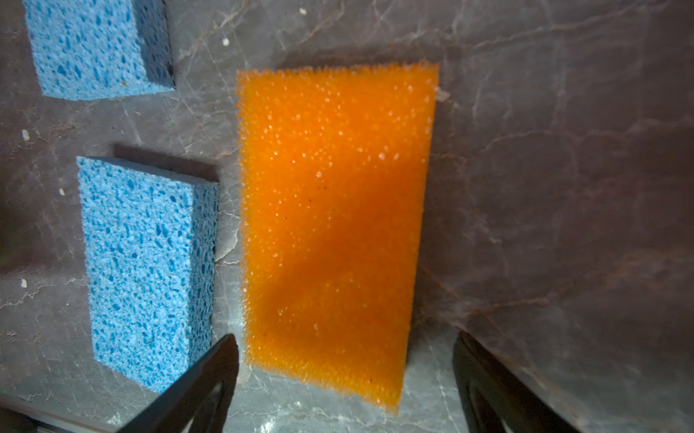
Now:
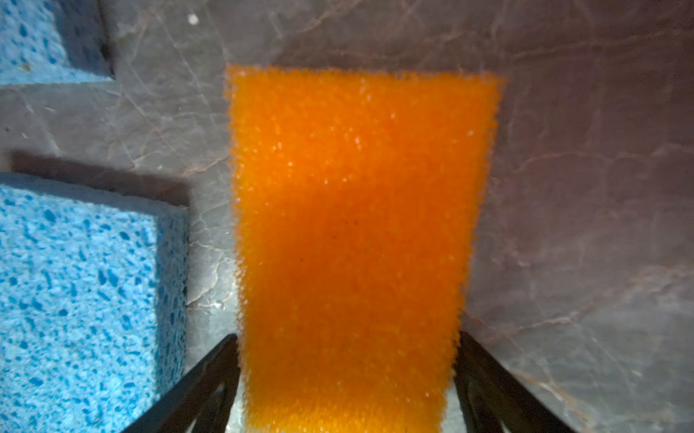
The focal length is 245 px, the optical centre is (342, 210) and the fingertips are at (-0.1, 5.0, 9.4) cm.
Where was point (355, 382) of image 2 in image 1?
[327, 327]
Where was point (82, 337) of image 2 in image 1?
[145, 275]
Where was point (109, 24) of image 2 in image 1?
[174, 51]
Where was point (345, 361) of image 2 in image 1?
[320, 307]
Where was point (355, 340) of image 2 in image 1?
[327, 290]
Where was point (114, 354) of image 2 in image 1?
[163, 290]
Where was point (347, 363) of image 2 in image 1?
[322, 310]
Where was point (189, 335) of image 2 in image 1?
[216, 287]
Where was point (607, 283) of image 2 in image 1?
[587, 265]
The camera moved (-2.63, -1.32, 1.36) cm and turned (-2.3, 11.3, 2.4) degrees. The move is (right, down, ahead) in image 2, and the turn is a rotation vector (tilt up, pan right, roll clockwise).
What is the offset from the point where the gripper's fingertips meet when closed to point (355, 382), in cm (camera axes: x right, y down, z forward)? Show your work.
Same point in image 1: (327, 327)
Lens distortion: small
Corrected for the turn = (327, 327) rotated by (2.3, -11.3, -2.4) degrees = (283, 320)
Disparity in x = 283 - 355 = -72 px
Pixels from centre = 283 - 342 = -59 px
Depth = (focal length × move right - pixels from centre × move ahead) / disparity = (245 × (-2.63) - (-59) × 1.36) / (-72) = (-644.35 - (-80.24)) / (-72) = -564.11 / (-72) = 7.8 cm
Right of the camera ≈ 0.4 cm
Down from the camera ≈ 5.2 cm
Offset = (right, down, depth) - fingertips = (0.4, 5.2, 7.8) - (-0.1, 5.0, 9.4) = (0.5, 0.2, -1.6) cm
Between the fingers? yes
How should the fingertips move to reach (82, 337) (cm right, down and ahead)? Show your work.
Same point in image 1: (145, 275)
Lens distortion: small
Corrected for the turn = (145, 275) rotated by (2.3, -11.3, -2.4) degrees = (56, 288)
Disparity in y = 288 - 337 = -49 px
Pixels from centre = 288 - 210 = 78 px
Depth = (focal length × move down - pixels from centre × move ahead) / disparity = (245 × (-1.32) - 78 × 1.36) / (-49) = (-323.4 - 106.08) / (-49) = -429.48 / (-49) = 8.8 cm
Right of the camera ≈ -9.3 cm
Down from the camera ≈ 4.3 cm
Offset = (right, down, depth) - fingertips = (-9.3, 4.3, 8.8) - (-0.1, 5.0, 9.4) = (-9.2, -0.7, -0.6) cm
Between the fingers? no
